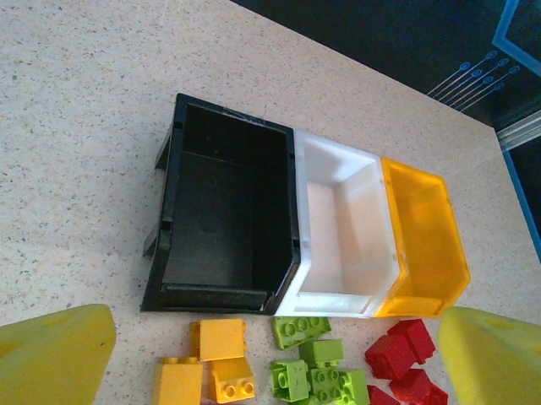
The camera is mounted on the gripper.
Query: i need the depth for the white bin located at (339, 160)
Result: 38.9 cm
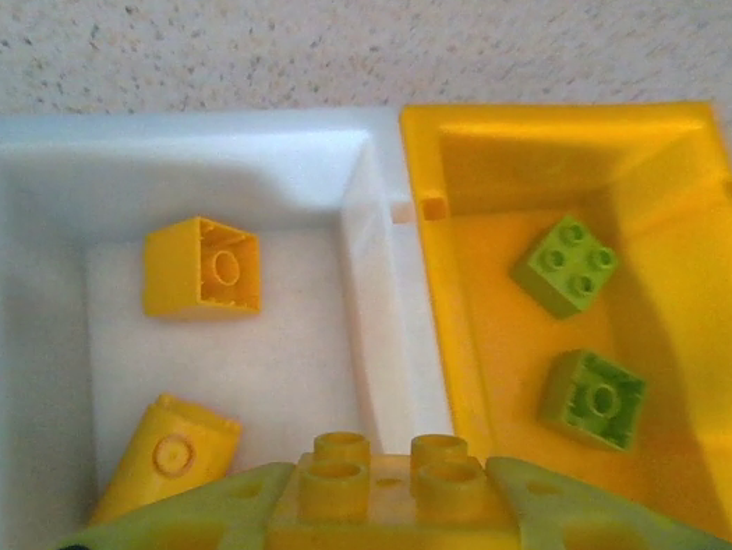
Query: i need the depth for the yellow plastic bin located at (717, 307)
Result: 19.0 cm
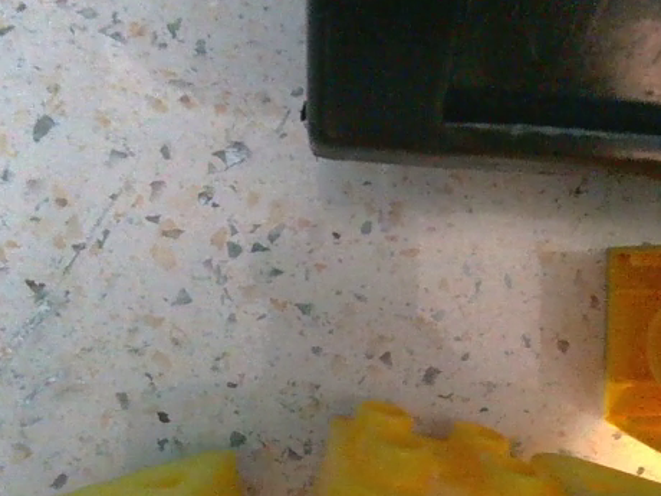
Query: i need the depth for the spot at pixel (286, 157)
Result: 9.7 cm
